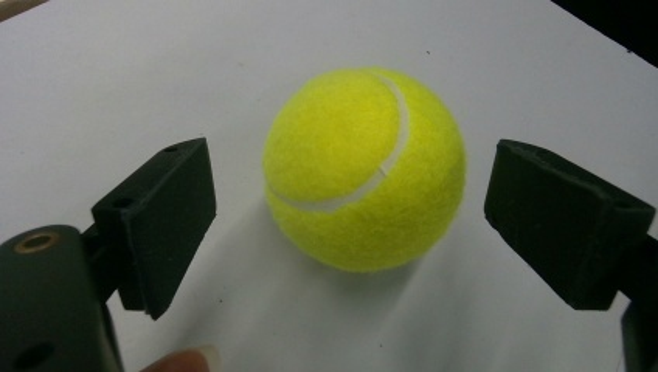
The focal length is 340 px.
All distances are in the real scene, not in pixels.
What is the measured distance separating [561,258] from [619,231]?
0.042ft

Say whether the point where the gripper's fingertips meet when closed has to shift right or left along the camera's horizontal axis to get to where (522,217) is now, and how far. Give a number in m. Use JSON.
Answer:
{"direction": "right", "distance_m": 0.044}

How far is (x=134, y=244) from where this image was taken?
0.217 feet

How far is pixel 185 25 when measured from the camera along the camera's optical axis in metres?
0.170

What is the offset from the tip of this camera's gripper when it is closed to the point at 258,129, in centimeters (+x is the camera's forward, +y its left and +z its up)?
(4.6, 3.7, 2.1)

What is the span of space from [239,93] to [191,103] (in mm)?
22

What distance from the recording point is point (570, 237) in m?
0.071

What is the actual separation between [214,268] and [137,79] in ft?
0.311

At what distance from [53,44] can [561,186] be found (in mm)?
203

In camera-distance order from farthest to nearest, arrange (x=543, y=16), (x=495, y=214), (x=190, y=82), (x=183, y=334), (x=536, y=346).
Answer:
(x=543, y=16), (x=190, y=82), (x=536, y=346), (x=183, y=334), (x=495, y=214)

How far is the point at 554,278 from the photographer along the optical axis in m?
0.076

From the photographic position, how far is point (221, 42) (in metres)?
0.170

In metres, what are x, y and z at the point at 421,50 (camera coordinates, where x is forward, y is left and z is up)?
(0.194, -0.053, 0.078)

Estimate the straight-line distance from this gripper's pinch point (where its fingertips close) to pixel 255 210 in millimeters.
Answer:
48

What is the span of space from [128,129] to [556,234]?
155 millimetres

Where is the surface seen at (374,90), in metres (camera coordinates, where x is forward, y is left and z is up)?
(0.090, -0.012, 0.025)

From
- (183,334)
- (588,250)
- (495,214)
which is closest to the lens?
(588,250)

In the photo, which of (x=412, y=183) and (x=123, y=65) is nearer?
(x=412, y=183)

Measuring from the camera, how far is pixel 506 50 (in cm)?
20.7

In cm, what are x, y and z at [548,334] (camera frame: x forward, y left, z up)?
(13.9, -9.1, -6.2)

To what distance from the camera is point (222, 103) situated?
6.11 inches

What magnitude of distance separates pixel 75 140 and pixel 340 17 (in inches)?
5.75

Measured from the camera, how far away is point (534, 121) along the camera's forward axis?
187mm

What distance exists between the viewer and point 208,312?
0.392ft

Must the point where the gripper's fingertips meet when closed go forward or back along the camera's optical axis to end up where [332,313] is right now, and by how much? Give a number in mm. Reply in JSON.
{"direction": "forward", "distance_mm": 19}

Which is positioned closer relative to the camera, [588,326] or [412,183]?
[412,183]

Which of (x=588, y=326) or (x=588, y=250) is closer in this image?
(x=588, y=250)
